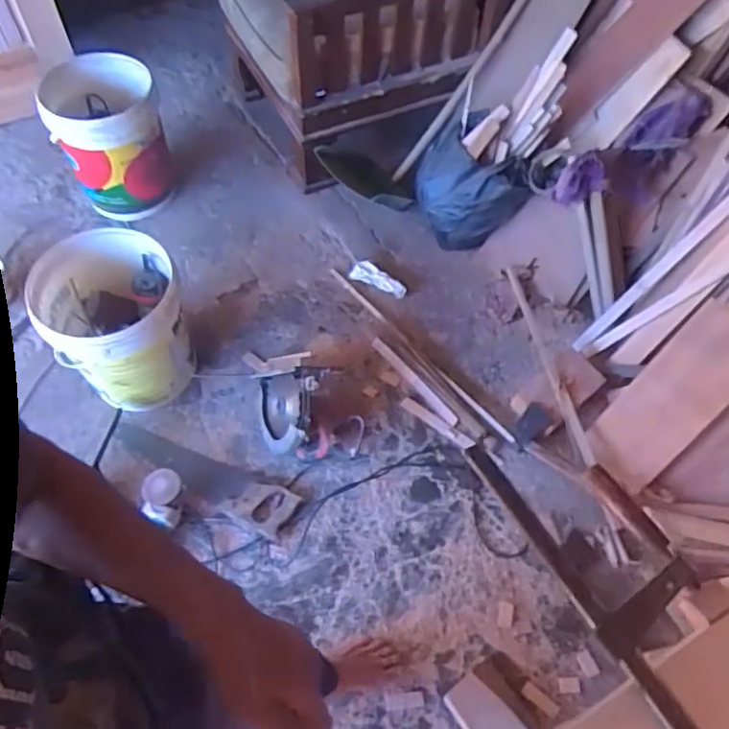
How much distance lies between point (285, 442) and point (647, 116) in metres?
1.252

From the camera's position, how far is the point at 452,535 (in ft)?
4.653

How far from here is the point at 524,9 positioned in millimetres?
1818

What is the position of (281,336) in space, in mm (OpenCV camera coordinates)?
(-230, -79, 1694)

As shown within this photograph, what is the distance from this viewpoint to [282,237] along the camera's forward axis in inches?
74.01

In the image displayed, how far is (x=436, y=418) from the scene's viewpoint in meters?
1.563

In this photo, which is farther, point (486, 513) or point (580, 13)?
point (580, 13)

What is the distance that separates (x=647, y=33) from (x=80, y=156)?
1.583 meters

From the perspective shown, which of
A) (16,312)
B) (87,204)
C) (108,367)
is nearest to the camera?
(108,367)

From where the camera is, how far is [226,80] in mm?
2170

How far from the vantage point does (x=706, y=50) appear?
158.3 cm

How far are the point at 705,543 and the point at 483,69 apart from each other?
1516 millimetres

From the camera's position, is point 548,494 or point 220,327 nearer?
point 548,494

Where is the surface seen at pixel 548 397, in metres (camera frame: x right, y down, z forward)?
(0.456, 0.082, 1.516)

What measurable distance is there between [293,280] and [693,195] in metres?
1.081

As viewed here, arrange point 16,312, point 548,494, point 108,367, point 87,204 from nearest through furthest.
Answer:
point 108,367, point 548,494, point 16,312, point 87,204

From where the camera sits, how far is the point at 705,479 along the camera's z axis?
141.7 centimetres

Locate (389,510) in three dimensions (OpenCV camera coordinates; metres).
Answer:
(0.060, 0.346, 1.446)

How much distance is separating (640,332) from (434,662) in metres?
0.949

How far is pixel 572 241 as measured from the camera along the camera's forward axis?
1710 millimetres

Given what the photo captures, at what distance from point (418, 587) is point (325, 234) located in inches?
41.85

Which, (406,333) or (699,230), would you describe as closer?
(699,230)

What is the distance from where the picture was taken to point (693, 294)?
147.4cm
